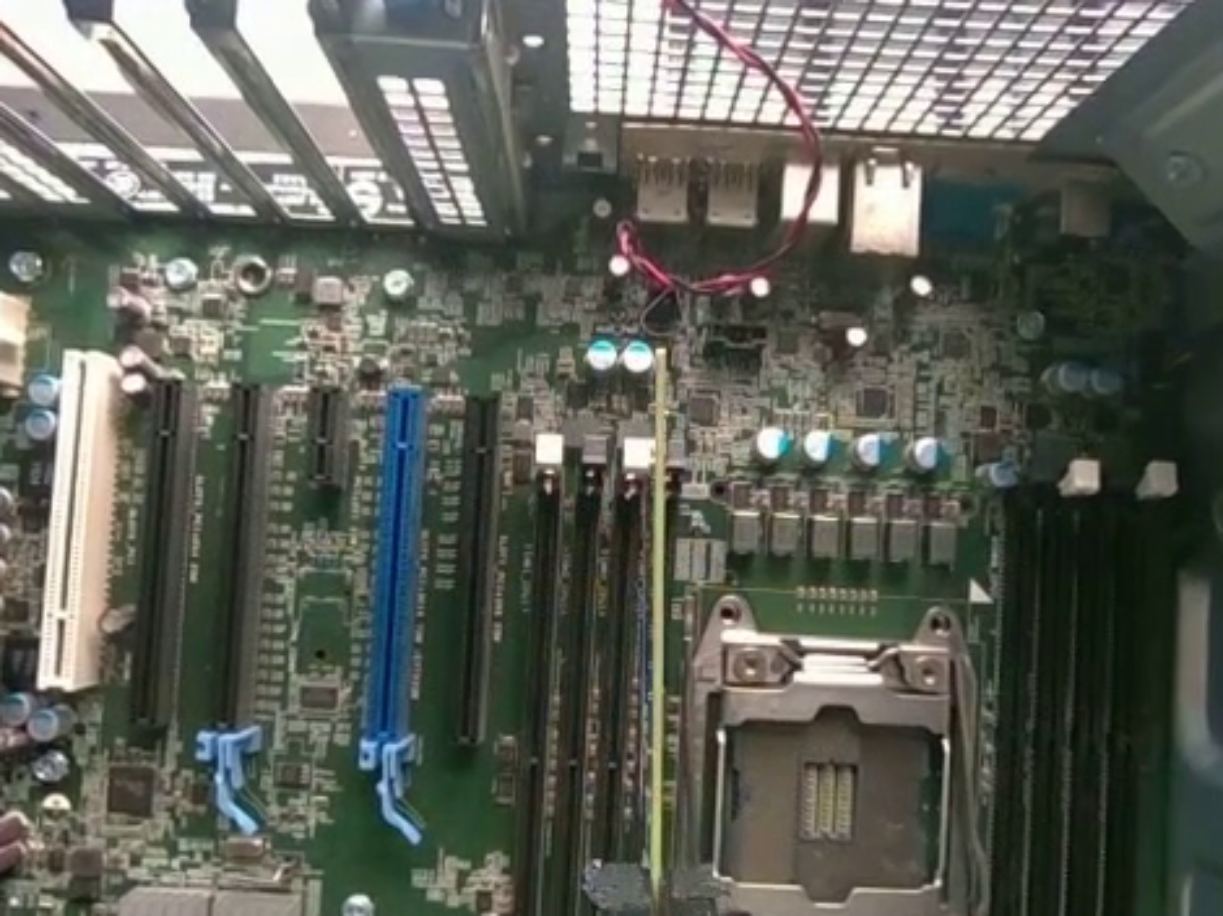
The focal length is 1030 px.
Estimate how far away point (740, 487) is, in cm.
27.4
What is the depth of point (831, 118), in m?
0.237
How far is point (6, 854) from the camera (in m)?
0.260
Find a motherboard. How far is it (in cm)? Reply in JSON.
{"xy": [321, 571], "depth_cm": 27.2}
